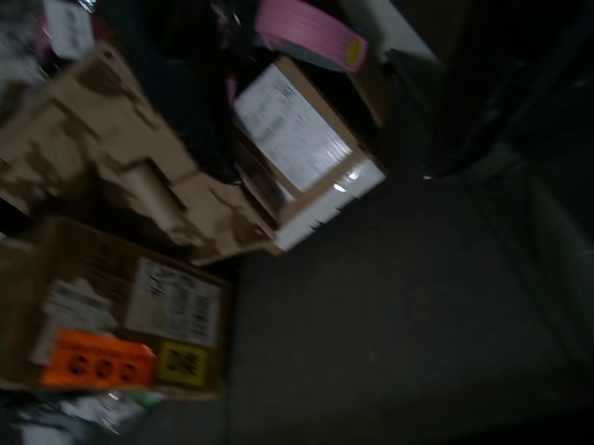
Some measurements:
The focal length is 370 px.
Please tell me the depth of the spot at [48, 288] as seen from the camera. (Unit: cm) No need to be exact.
39
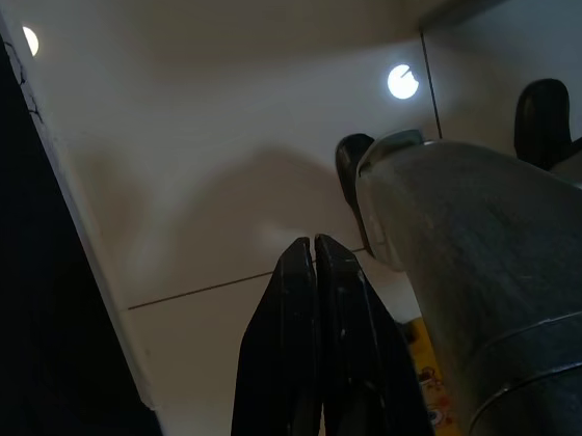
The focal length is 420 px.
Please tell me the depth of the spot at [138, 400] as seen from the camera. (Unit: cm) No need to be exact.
66
